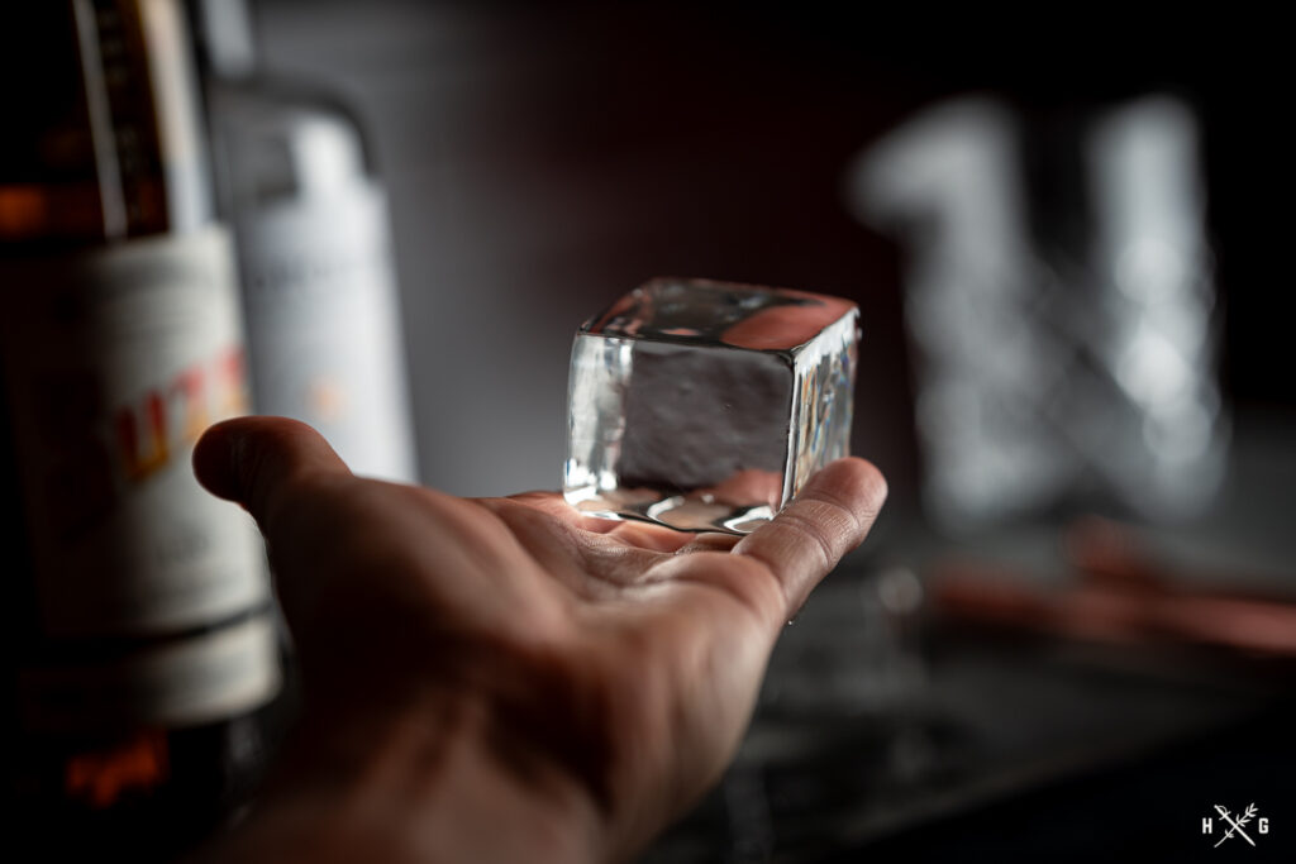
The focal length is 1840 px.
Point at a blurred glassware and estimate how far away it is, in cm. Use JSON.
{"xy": [1054, 309], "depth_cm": 72.4}
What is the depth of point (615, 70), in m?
0.656
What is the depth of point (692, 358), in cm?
35.1
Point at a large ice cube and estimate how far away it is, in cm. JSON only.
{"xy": [708, 402], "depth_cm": 35.5}
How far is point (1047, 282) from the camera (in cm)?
72.2
